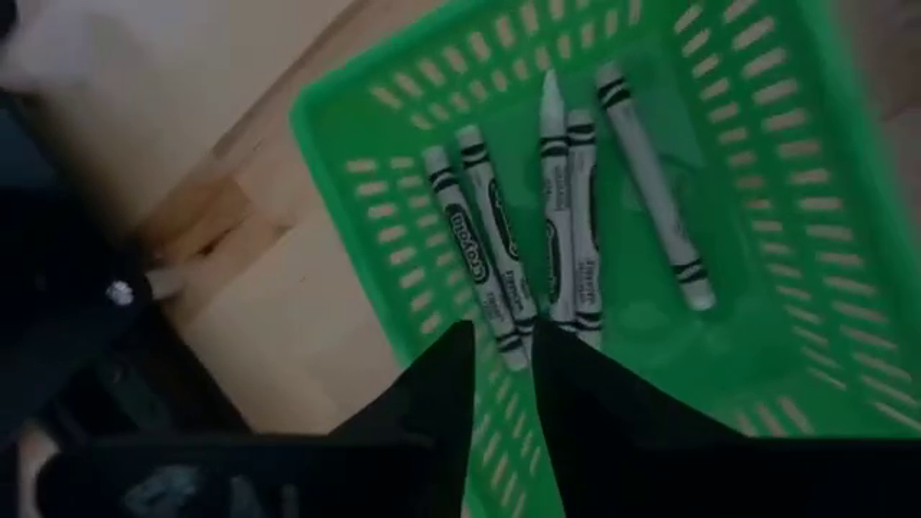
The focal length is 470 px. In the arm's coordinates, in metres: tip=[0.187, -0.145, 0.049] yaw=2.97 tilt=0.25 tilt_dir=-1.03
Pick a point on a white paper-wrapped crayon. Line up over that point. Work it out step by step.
White paper-wrapped crayon: pixel (554, 150)
Spot straight below the gripper: (518, 294)
Offset right in the picture ≈ 0.011 m
Offset up in the picture ≈ 0.049 m
Picture right, in the arm's axes = (cos(yaw), sin(yaw)) = (cos(2.97), sin(2.97)) = (-0.985, 0.171)
Picture up, in the arm's axes = (-sin(yaw), cos(yaw)) = (-0.171, -0.985)
Move = offset right * picture right + offset up * picture up = 0.011 * (-0.985, 0.171) + 0.049 * (-0.171, -0.985) = (-0.019, -0.046) m
Target = tip + move = (0.187, -0.145) + (-0.019, -0.046) = (0.168, -0.191) m
Distance to move = sqrt((-0.019)^2 + (-0.046)^2) = 0.050 m
Lined up to begin with (within 0.02 m)? 0.050 >= 0.02, so no
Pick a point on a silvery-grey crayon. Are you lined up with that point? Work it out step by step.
Silvery-grey crayon: pixel (615, 95)
Spot straight below the gripper: (518, 294)
Offset right in the picture ≈ 0.029 m
Offset up in the picture ≈ 0.065 m
Picture right, in the arm's axes = (cos(yaw), sin(yaw)) = (cos(2.97), sin(2.97)) = (-0.985, 0.171)
Picture up, in the arm's axes = (-sin(yaw), cos(yaw)) = (-0.171, -0.985)
Move = offset right * picture right + offset up * picture up = 0.029 * (-0.985, 0.171) + 0.065 * (-0.171, -0.985) = (-0.040, -0.059) m
Target = tip + move = (0.187, -0.145) + (-0.040, -0.059) = (0.147, -0.204) m
Distance to move = sqrt((-0.040)^2 + (-0.059)^2) = 0.071 m
Lined up (within 0.02 m)? 0.071 >= 0.02, so no
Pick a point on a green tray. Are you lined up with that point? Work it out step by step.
Green tray: pixel (792, 361)
Spot straight below the gripper: (518, 294)
Offset right in the picture ≈ 0.090 m
Offset up in the picture ≈ -0.019 m
Picture right, in the arm's axes = (cos(yaw), sin(yaw)) = (cos(2.97), sin(2.97)) = (-0.985, 0.171)
Picture up, in the arm's axes = (-sin(yaw), cos(yaw)) = (-0.171, -0.985)
Move = offset right * picture right + offset up * picture up = 0.090 * (-0.985, 0.171) + (-0.019) * (-0.171, -0.985) = (-0.085, 0.034) m
Target = tip + move = (0.187, -0.145) + (-0.085, 0.034) = (0.102, -0.111) m
Distance to move = sqrt((-0.085)^2 + 0.034^2) = 0.092 m
Lined up (within 0.02 m)? 0.092 >= 0.02, so no
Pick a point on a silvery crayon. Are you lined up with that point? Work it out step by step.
Silvery crayon: pixel (475, 153)
Spot straight below the gripper: (518, 294)
Offset right in the picture ≈ -0.015 m
Offset up in the picture ≈ 0.048 m
Picture right, in the arm's axes = (cos(yaw), sin(yaw)) = (cos(2.97), sin(2.97)) = (-0.985, 0.171)
Picture up, in the arm's axes = (-sin(yaw), cos(yaw)) = (-0.171, -0.985)
Move = offset right * picture right + offset up * picture up = -0.015 * (-0.985, 0.171) + 0.048 * (-0.171, -0.985) = (0.007, -0.050) m
Target = tip + move = (0.187, -0.145) + (0.007, -0.050) = (0.194, -0.195) m
Distance to move = sqrt(0.007^2 + (-0.050)^2) = 0.050 m
Lined up (within 0.02 m)? 0.050 >= 0.02, so no
